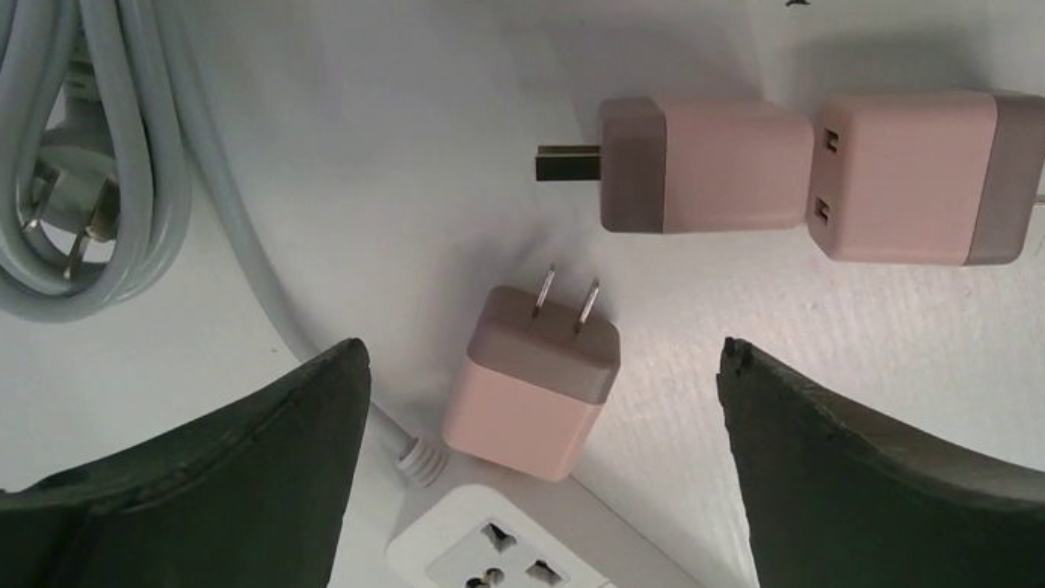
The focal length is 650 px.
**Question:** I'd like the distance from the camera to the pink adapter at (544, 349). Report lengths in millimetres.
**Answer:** The camera is 176 millimetres from the pink adapter at (544, 349).

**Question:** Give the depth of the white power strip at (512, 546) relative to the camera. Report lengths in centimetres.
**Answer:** 19.7 centimetres.

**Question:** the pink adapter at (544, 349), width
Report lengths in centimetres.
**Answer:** roughly 4.0 centimetres

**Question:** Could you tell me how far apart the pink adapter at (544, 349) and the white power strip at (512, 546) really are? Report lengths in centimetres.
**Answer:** About 6.7 centimetres.

